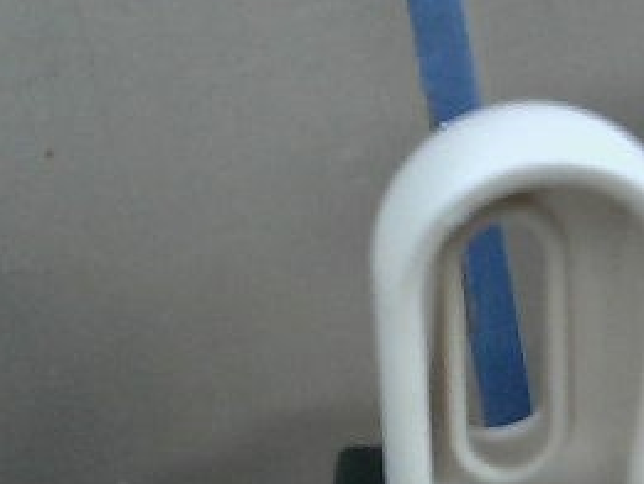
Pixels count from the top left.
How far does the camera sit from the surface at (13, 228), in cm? 21.7 centimeters
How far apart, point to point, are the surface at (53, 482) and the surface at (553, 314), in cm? 12.1 centimeters
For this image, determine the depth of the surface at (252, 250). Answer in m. 0.216 meters
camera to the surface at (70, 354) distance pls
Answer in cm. 22.0 centimeters
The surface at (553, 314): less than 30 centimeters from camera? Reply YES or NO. YES
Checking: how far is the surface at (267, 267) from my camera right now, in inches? 8.5 inches
